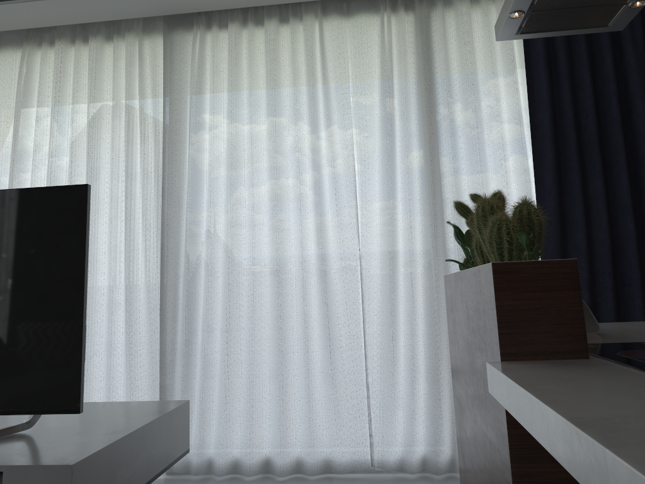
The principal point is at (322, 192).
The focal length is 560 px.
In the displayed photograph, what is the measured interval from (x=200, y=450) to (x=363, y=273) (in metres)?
1.24

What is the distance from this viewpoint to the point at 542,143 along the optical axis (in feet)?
9.52

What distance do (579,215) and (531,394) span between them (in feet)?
7.38

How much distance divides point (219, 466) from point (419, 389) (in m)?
1.09

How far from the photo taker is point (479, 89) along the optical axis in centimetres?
308

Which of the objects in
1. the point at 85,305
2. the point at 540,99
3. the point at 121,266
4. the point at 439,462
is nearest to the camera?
the point at 85,305

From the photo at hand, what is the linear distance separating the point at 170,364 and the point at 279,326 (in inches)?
25.5

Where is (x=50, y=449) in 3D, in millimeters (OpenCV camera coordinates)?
(-783, 740, 1600)

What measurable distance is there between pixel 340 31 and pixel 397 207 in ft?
3.50

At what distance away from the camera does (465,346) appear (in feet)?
5.56

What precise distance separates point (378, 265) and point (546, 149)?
107 cm

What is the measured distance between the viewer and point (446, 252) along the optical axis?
2.95 m

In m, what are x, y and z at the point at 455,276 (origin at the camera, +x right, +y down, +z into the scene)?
(0.44, 0.28, 1.84)

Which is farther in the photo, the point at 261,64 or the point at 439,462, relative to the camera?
the point at 261,64

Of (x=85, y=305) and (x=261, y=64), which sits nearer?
(x=85, y=305)

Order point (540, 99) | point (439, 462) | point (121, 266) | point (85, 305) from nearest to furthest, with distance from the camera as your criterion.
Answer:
point (85, 305)
point (439, 462)
point (540, 99)
point (121, 266)

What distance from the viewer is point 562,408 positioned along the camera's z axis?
695 millimetres

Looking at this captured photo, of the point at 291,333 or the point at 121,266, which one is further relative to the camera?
the point at 121,266

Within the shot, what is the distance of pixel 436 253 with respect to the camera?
9.49 feet

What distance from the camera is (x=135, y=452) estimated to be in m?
1.79

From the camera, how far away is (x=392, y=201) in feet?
9.68

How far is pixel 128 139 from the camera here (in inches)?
127

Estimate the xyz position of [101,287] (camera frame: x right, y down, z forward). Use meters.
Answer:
(-1.26, 0.54, 3.16)
